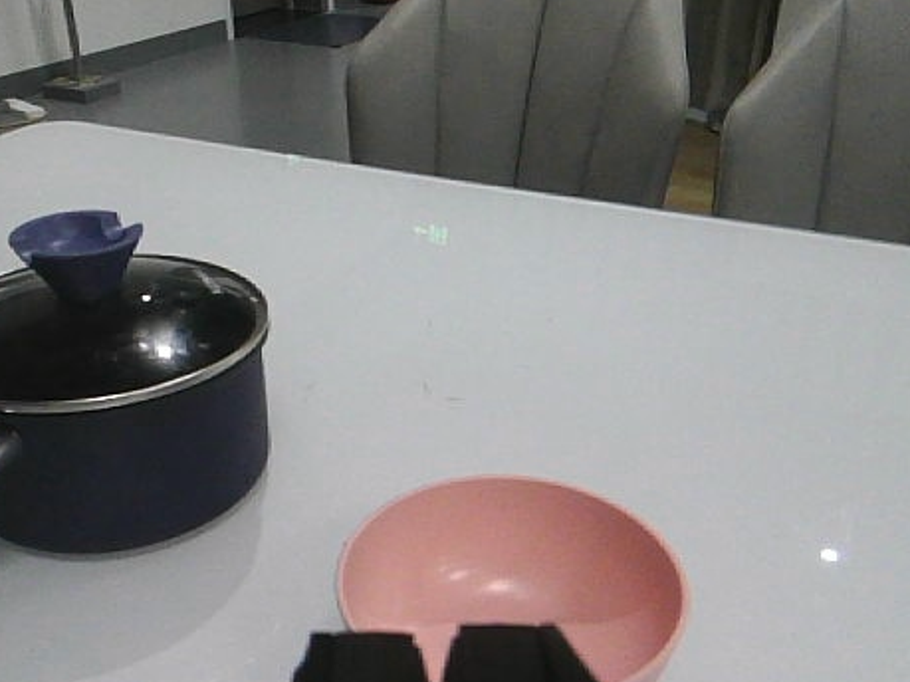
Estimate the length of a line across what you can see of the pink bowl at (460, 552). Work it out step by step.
Real size ~ 13.3 cm
Edge pixels: (340, 568), (685, 603)
Apparent size = sqrt((685 - 340)**2 + (603 - 568)**2) = 347 px
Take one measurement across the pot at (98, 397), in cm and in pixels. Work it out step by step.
Real size ~ 15.3 cm
Edge pixels: (26, 225), (26, 546)
Apparent size = 546 - 225 = 321 px
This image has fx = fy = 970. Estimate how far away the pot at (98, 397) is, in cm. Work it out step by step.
Depth = focal length * real size / apparent size = 970 * 15.3 / 321 = 46.2 cm
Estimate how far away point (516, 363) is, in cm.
64.4
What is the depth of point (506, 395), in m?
0.609
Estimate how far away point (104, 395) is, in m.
0.429
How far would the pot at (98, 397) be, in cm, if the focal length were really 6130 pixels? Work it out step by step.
Depth = focal length * real size / apparent size = 6130 * 15.3 / 321 = 292.2 cm
